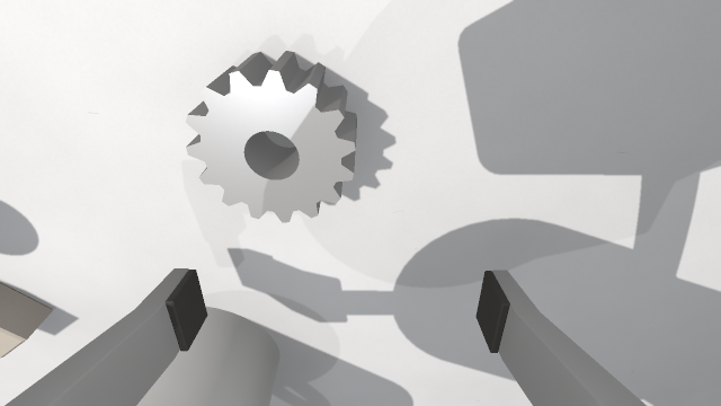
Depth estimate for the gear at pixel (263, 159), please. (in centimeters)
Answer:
About 9.4 cm from the camera.
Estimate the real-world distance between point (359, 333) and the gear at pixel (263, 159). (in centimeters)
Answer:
About 10.1 cm apart.
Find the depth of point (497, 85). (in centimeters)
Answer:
The depth is 9.3 cm.
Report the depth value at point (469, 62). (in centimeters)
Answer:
It's about 9.0 cm away.
